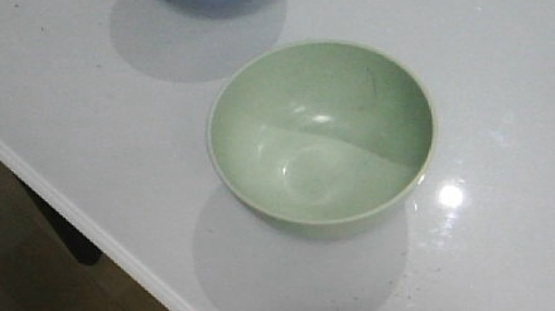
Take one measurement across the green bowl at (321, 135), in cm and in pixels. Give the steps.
Real size ≈ 12.5 cm
Edge pixels: (234, 76), (407, 191)
Apparent size = √((407 - 234)² + (191 - 76)²) = 208 px
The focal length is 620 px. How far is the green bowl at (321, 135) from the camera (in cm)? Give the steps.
Depth = focal length · real size / apparent size = 620 · 12.5 / 208 = 37.3 cm
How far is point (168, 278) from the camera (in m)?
0.382
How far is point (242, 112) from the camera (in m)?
0.385
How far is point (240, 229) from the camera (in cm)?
39.4
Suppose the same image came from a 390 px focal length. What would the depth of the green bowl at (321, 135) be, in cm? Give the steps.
Depth = focal length · real size / apparent size = 390 · 12.5 / 208 = 23.4 cm
